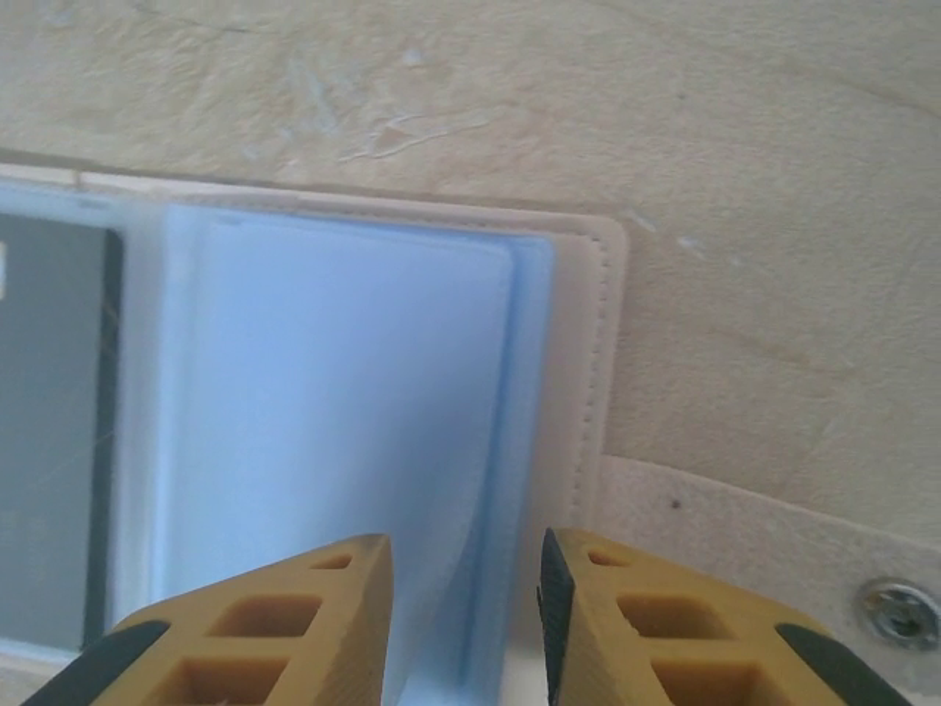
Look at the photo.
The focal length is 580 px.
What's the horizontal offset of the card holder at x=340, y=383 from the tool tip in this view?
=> left by 2.4 cm
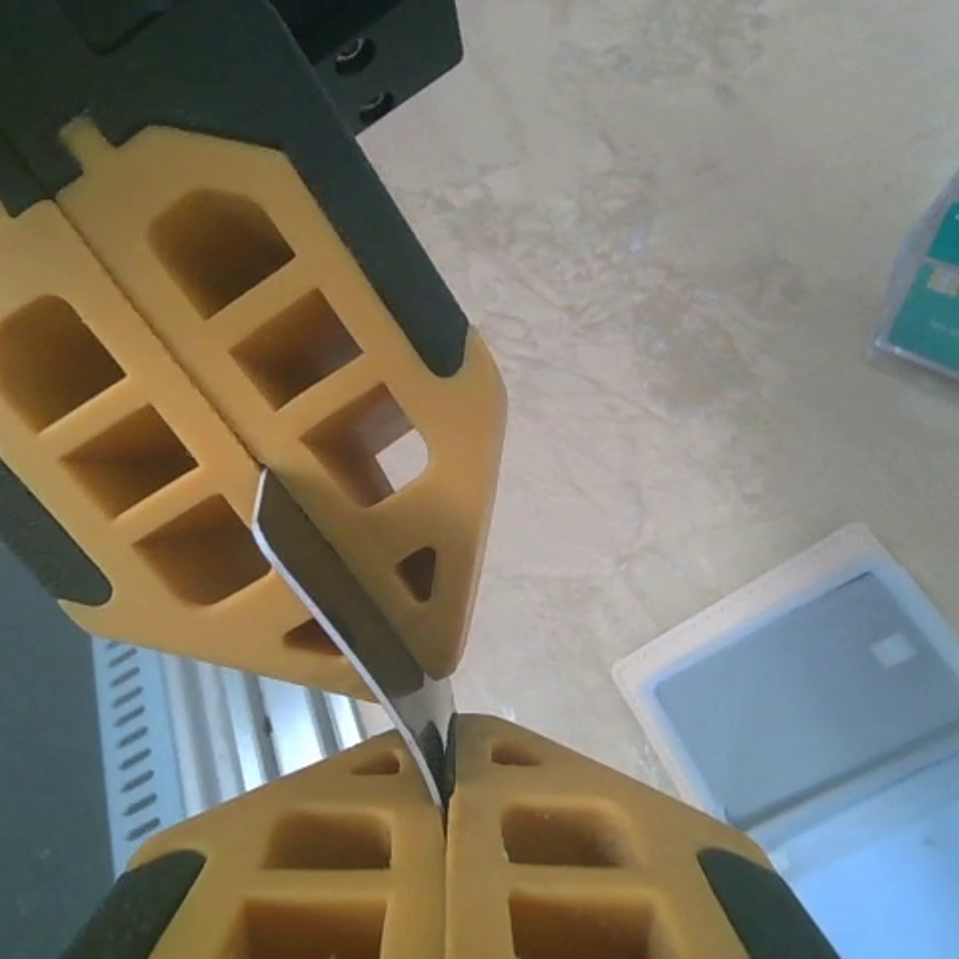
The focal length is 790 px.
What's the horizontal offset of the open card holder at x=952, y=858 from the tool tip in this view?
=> right by 14.6 cm
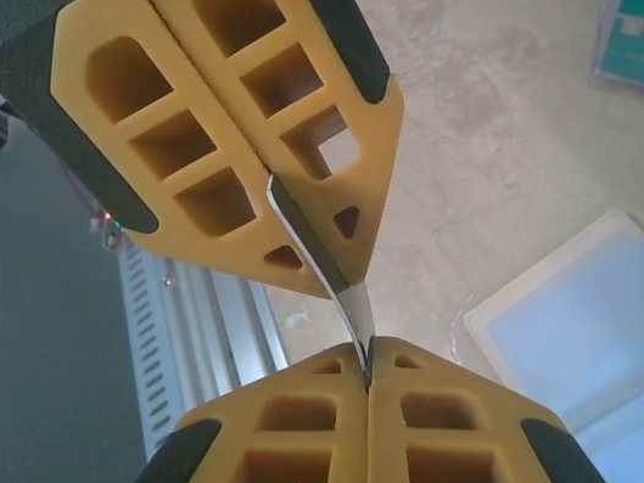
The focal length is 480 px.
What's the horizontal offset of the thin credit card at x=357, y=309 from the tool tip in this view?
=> left by 0.3 cm
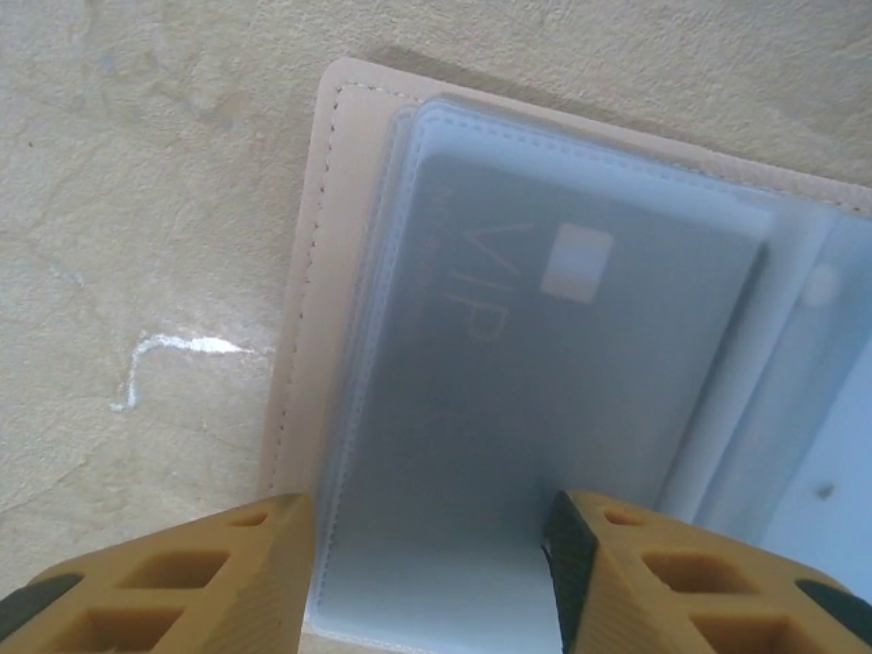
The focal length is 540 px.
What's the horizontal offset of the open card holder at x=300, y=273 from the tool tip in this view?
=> left by 2.4 cm
